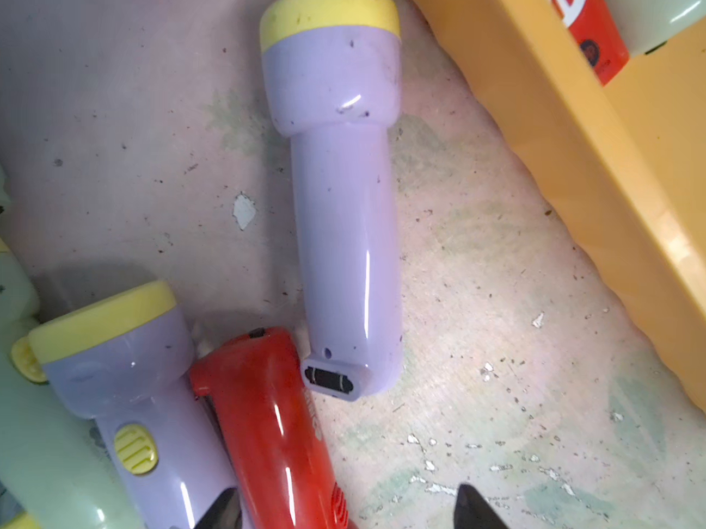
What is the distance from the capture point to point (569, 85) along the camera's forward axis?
0.082m

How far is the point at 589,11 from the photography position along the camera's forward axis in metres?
0.114

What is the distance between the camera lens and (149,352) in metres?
0.117

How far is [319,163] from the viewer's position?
0.119 meters

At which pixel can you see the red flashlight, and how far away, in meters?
[283, 442], 0.127 meters

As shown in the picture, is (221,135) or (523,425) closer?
(221,135)

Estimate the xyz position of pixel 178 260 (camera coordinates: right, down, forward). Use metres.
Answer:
(-0.073, -0.001, 0.151)

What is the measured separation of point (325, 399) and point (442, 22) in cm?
14.4

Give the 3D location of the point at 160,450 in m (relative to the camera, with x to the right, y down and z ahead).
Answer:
(-0.066, 0.059, 0.120)

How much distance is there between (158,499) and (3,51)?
0.163 m

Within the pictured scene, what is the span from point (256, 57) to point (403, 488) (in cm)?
18.8

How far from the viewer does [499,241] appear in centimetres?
15.9

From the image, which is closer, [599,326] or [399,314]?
[399,314]

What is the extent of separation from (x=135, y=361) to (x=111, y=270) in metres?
0.054

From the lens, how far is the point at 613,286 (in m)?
0.146

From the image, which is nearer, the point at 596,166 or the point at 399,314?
the point at 596,166

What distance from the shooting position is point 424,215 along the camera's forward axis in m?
0.156

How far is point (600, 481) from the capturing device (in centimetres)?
17.8
